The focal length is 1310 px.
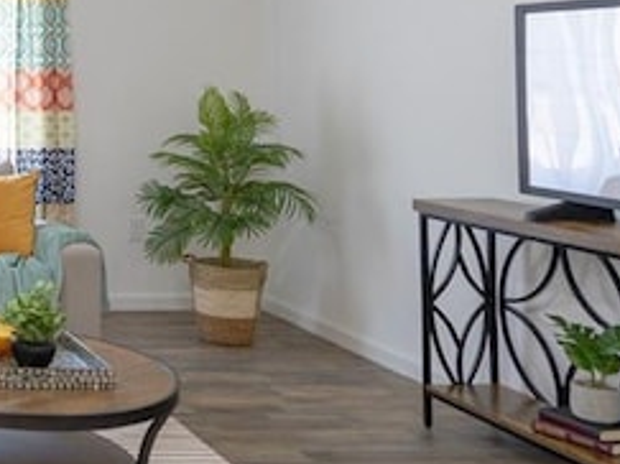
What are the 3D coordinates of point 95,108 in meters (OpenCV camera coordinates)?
(-1.23, -0.71, 7.51)

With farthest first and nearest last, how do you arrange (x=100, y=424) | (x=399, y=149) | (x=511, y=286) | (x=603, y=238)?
1. (x=399, y=149)
2. (x=511, y=286)
3. (x=603, y=238)
4. (x=100, y=424)

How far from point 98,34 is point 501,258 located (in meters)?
3.38

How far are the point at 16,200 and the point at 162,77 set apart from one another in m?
2.14

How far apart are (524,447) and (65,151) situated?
149 inches

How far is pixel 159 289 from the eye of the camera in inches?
303

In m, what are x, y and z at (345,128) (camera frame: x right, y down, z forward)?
(0.17, -0.50, 6.52)

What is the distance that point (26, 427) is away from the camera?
9.81ft

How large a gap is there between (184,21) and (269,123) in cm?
116

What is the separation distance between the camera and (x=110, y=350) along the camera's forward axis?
384 cm

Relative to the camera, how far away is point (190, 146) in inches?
296

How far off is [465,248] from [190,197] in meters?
1.88

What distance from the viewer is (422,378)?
520cm

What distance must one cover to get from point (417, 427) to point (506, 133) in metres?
1.14

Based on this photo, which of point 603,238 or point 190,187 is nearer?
point 603,238

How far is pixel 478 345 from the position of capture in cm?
512

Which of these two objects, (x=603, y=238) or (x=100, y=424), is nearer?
(x=100, y=424)

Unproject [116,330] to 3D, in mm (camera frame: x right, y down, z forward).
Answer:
(-1021, 515, 6856)

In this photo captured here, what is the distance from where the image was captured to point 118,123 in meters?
7.55

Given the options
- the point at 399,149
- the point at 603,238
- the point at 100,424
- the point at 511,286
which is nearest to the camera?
the point at 100,424

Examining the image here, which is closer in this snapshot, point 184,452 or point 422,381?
point 184,452

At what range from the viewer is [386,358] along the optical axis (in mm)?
5955

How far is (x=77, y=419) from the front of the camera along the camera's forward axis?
9.83 ft
